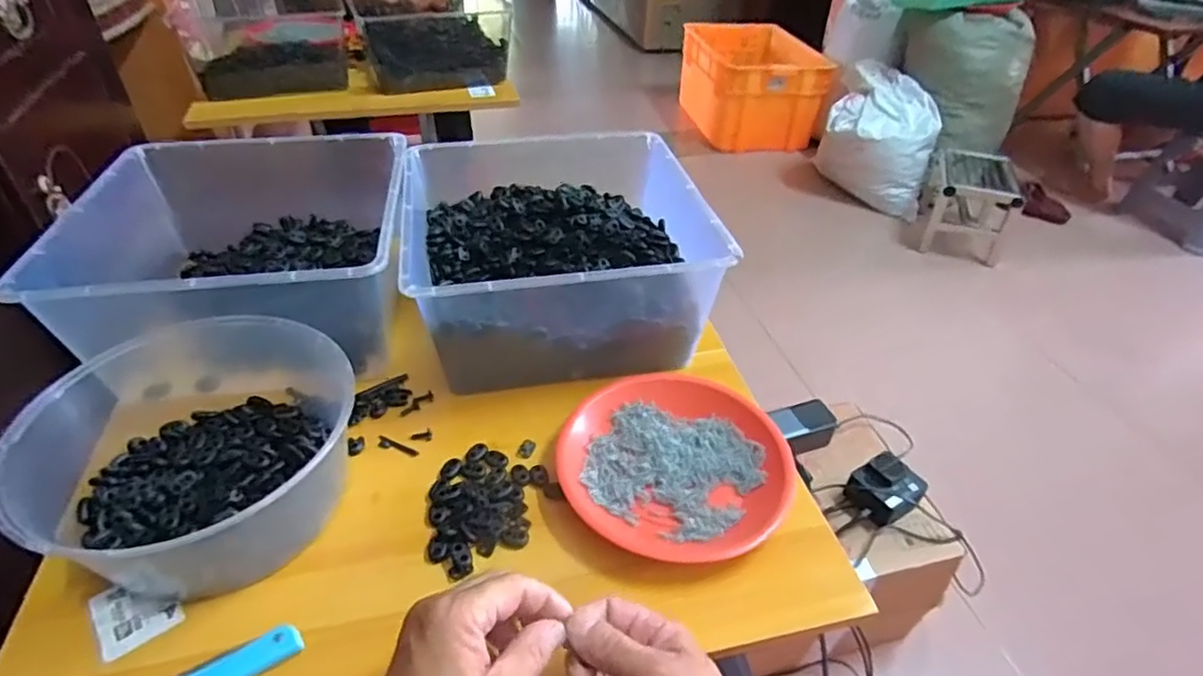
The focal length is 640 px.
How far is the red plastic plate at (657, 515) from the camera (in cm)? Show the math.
Edge pixels: (554, 470), (796, 470)
True size ~ 20.8 cm
Apparent size = 796 - 554 = 242 px
Distance from the camera = focal length * true size / apparent size = 640 * 20.8 / 242 = 55.0 cm
